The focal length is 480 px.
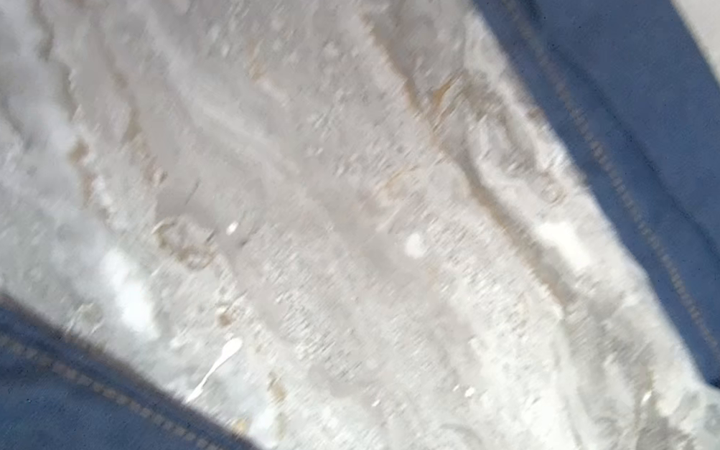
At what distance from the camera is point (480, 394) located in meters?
0.219

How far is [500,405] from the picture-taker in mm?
221

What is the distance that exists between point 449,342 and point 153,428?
0.124 meters

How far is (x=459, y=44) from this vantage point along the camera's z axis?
0.730ft

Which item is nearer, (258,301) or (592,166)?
(258,301)

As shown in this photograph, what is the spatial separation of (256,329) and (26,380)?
77mm

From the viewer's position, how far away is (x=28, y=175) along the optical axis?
0.180 metres

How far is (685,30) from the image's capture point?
255 mm

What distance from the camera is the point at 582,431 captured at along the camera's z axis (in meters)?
0.233

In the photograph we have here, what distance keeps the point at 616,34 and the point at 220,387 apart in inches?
9.66

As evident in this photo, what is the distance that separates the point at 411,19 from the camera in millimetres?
217

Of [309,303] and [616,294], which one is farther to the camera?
[616,294]

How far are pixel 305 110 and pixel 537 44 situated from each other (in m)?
0.117

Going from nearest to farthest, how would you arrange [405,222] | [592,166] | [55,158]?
[55,158], [405,222], [592,166]

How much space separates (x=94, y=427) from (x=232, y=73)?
0.434ft

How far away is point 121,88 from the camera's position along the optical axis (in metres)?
0.188

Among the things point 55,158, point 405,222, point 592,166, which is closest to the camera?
point 55,158

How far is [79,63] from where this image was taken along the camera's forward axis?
0.185 m

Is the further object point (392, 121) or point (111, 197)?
point (392, 121)

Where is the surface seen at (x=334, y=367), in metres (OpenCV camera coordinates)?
(-0.010, 0.057, 0.203)

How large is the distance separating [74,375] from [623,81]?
0.274 m

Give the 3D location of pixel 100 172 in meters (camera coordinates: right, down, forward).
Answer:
(-0.091, -0.016, 0.185)

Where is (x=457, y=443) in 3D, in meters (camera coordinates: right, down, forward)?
(0.046, 0.097, 0.215)
